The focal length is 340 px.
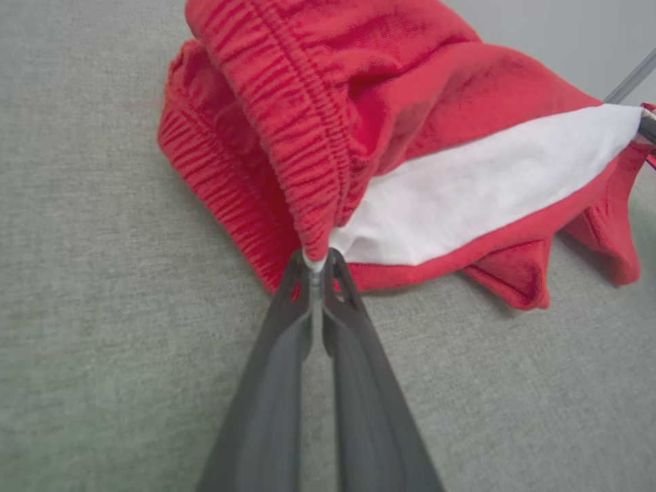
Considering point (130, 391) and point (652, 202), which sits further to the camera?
point (652, 202)

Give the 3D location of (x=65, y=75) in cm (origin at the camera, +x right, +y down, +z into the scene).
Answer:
(-11.6, -7.6, 14.0)

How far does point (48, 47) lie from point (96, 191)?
9.8cm

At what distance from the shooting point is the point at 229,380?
0.316 ft

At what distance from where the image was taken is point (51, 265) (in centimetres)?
9.6

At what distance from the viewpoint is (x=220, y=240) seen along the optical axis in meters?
0.119

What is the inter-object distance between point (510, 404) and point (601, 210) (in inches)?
5.29

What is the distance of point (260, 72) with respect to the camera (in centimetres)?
7.8

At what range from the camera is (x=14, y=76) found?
0.131m

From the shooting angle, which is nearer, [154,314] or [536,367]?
[154,314]

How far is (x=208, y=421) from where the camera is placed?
0.089 meters

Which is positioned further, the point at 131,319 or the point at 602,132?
the point at 602,132

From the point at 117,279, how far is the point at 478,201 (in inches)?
5.20

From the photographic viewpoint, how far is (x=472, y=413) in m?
0.117

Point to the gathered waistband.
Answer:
(299, 158)

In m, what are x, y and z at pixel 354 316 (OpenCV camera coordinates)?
(0.006, 0.016, 0.077)

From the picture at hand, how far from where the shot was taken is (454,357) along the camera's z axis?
0.126 m

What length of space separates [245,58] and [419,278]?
3.69 inches
